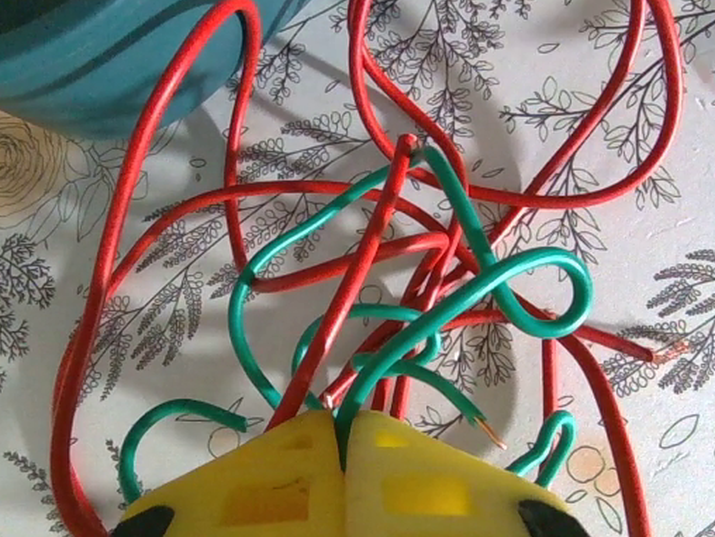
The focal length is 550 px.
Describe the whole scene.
Tangled red and green wires lie on a pale surface printed with leaves and flowers. Yellow gripper fingers reach in from the bottom edge, and part of a teal object shows at the top left.
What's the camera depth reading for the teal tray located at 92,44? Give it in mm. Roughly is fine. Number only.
87
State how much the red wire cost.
Can't tell from the photo.
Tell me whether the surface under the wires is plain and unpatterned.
No, it has a leafy print.
